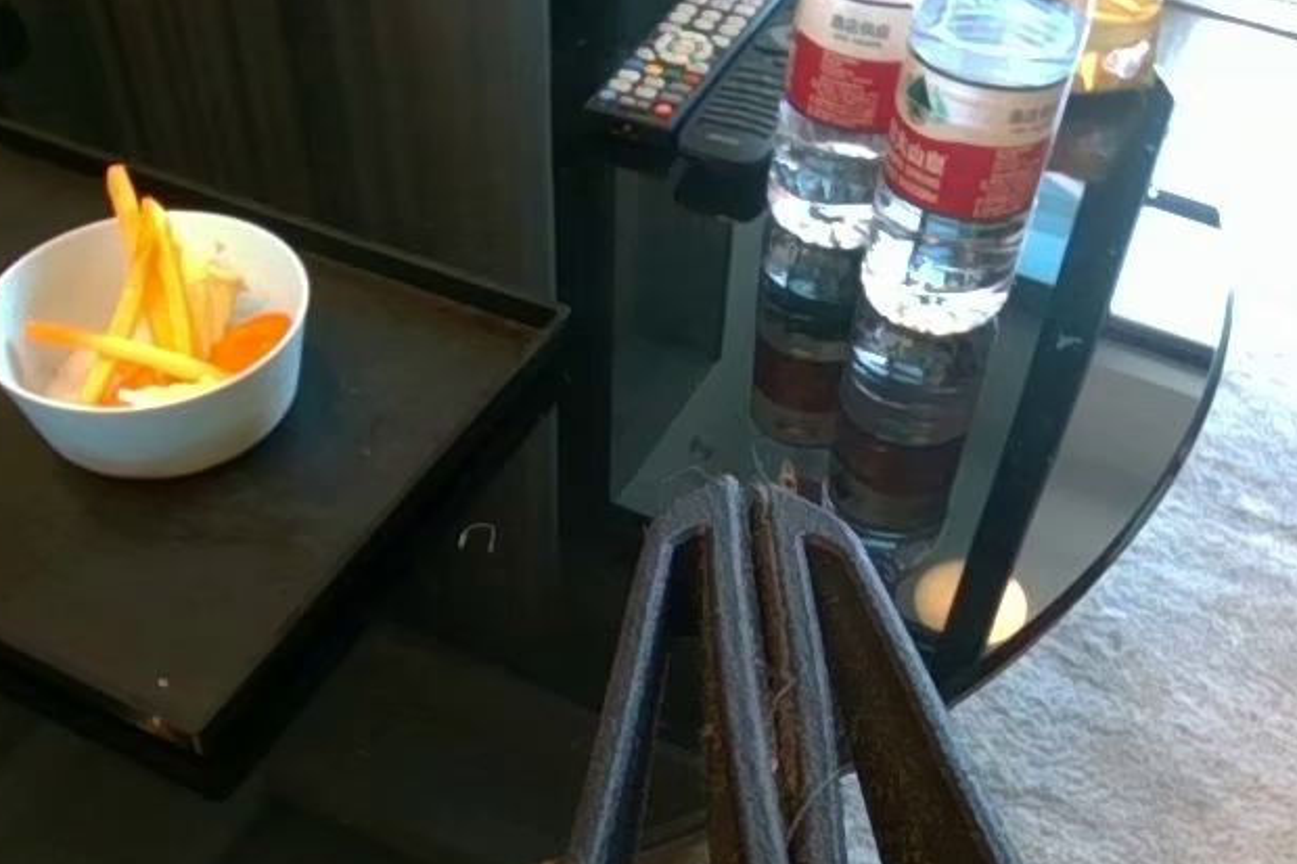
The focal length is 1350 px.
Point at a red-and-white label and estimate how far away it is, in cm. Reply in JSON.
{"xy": [967, 132], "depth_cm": 50.8}
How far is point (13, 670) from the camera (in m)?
0.452
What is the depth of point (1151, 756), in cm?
98.0
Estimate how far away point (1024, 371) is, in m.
0.568
